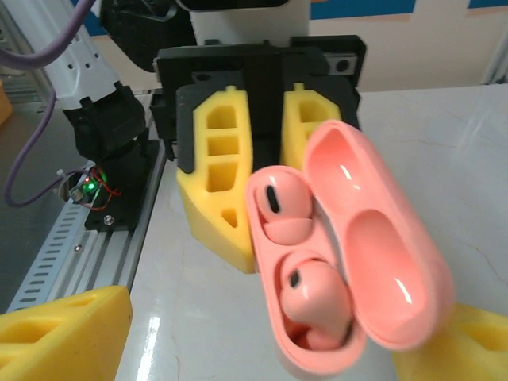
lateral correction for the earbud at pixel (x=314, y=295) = Right
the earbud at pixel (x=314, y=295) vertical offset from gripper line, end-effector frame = 2.2 centimetres up
